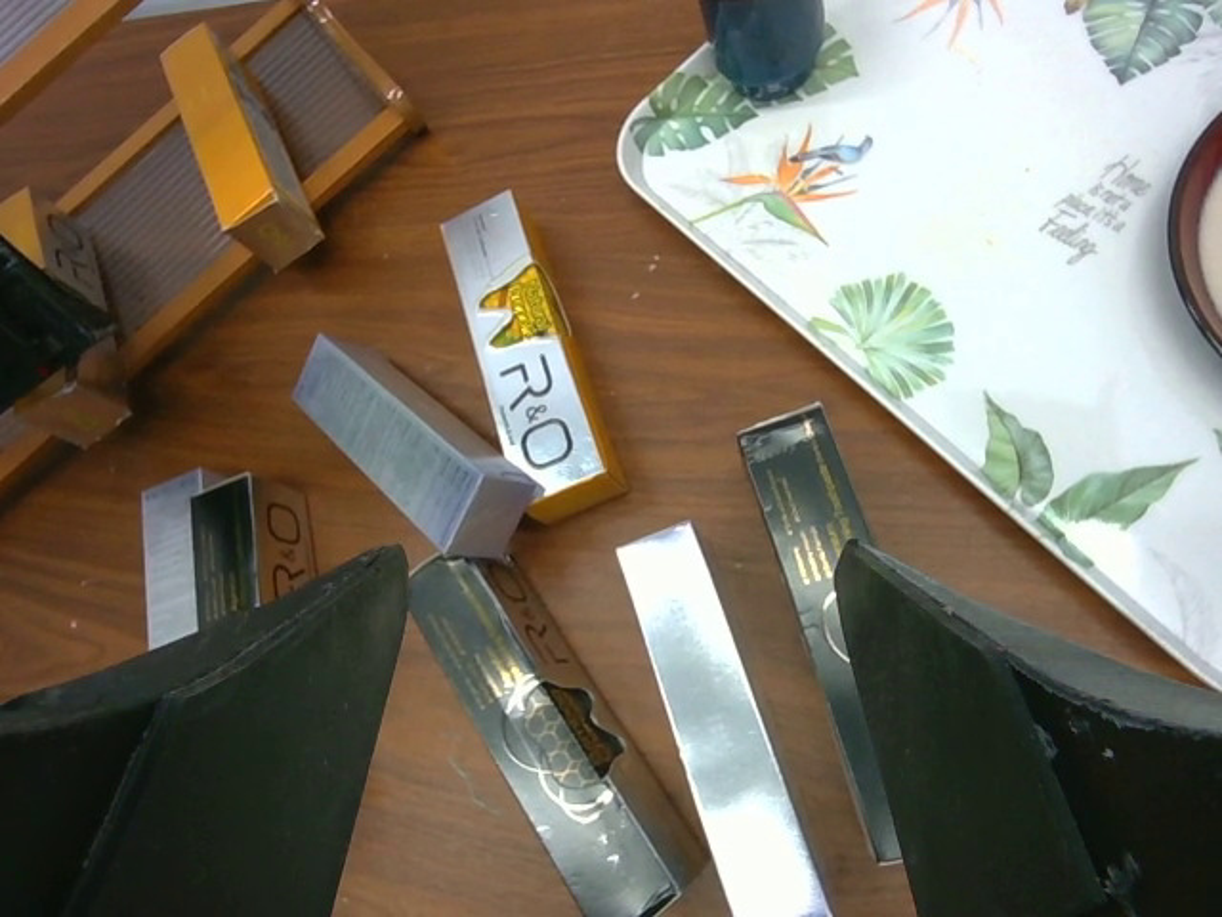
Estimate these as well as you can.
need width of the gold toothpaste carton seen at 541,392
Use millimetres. 52 mm
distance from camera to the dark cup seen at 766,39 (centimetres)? 39.8 cm
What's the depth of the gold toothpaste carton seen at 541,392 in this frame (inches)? 15.3 in
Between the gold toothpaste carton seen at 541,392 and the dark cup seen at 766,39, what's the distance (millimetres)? 225 mm
